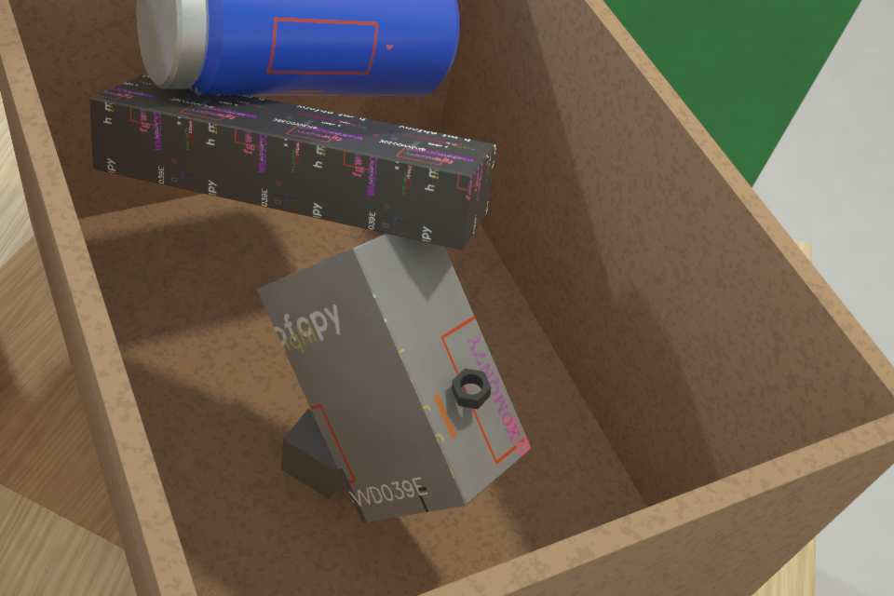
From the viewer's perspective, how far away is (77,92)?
1.932 feet

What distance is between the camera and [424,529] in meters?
0.576

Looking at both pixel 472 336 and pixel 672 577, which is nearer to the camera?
pixel 672 577

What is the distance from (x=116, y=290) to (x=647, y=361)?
0.331 metres

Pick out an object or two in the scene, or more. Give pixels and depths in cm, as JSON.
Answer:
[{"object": "nut", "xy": [471, 379], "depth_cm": 47.8}]

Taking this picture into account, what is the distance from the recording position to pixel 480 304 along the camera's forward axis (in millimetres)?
681

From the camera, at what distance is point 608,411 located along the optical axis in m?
0.623

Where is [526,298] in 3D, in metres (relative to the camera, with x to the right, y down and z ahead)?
(0.054, 0.000, 0.688)

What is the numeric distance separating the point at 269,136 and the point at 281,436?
0.202 metres

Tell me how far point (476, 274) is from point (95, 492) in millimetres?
283

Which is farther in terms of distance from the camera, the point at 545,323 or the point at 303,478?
the point at 545,323

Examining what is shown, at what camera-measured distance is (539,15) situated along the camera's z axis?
0.585 meters

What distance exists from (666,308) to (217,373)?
10.62 inches

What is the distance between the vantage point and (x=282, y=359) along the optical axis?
24.74 inches

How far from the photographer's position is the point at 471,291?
68.7 centimetres

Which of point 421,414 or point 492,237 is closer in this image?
point 421,414

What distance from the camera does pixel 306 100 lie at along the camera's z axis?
67.1 cm

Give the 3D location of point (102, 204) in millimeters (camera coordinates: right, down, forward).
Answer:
(-227, -62, 667)
